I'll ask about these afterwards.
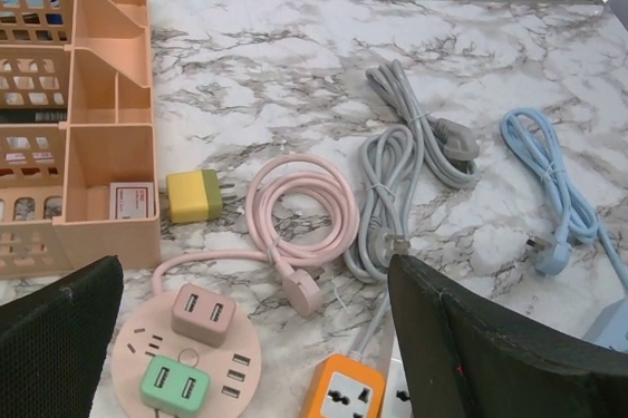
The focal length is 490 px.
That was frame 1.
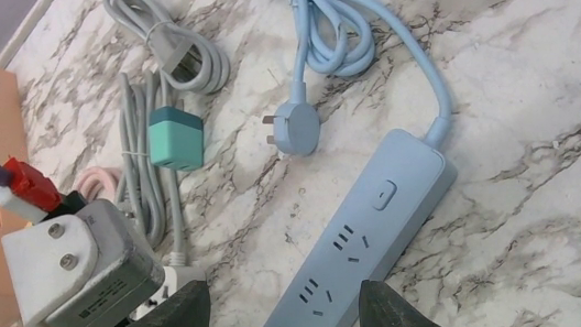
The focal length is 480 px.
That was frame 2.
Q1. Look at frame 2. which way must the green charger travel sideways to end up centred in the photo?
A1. Right.

